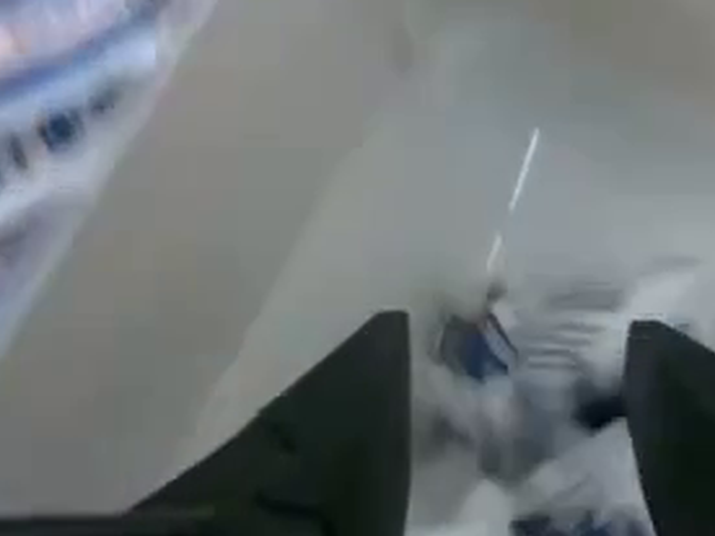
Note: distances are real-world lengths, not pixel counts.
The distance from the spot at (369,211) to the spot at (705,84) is 7.1 centimetres.
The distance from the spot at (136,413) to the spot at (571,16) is 10.7 centimetres.
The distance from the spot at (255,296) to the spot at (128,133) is 7.2 centimetres.
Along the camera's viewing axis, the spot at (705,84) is 15.5 centimetres out.
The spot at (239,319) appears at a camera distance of 16.2 centimetres.
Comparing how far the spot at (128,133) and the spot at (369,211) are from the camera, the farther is the spot at (369,211).
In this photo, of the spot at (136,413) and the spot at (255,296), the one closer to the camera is the spot at (136,413).
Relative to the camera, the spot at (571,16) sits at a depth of 15.9 centimetres.
